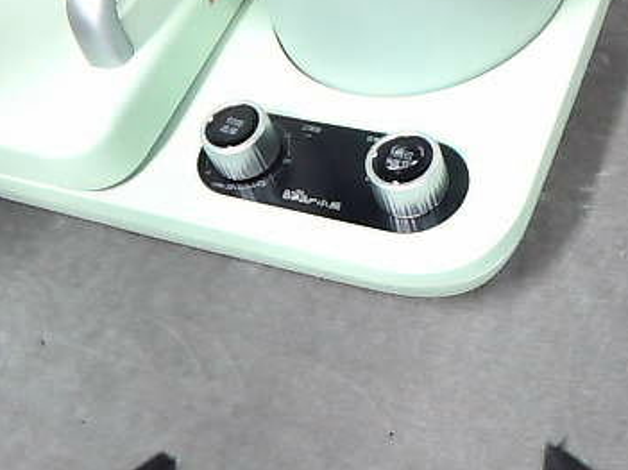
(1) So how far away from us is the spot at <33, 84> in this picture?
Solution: Somewhere near 410 mm.
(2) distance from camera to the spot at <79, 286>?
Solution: It's 447 mm away.
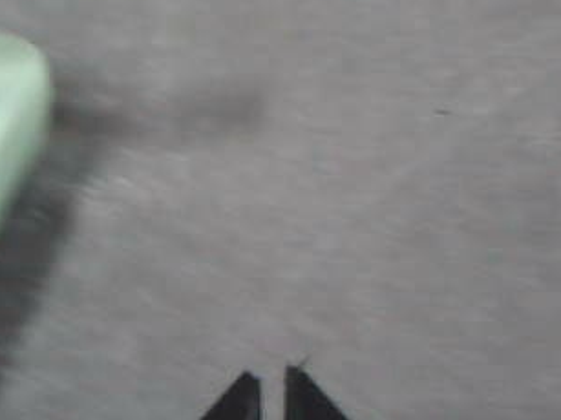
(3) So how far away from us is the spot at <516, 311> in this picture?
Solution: Somewhere near 315 mm.
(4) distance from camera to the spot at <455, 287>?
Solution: It's 326 mm away.
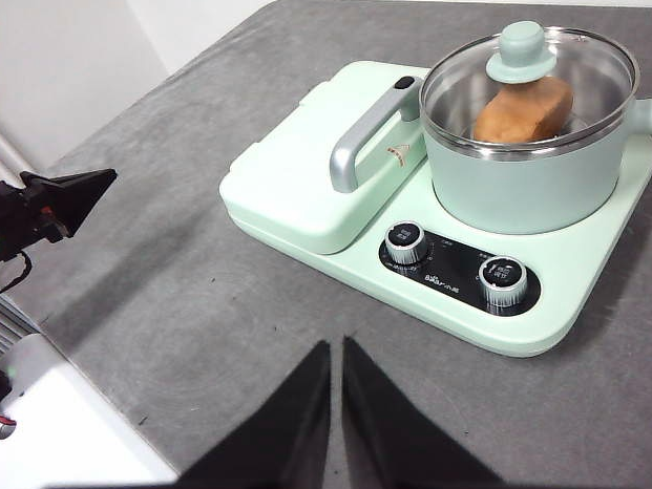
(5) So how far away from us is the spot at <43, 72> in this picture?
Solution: Somewhere near 1351 mm.
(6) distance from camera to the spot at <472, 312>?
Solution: It's 347 mm away.
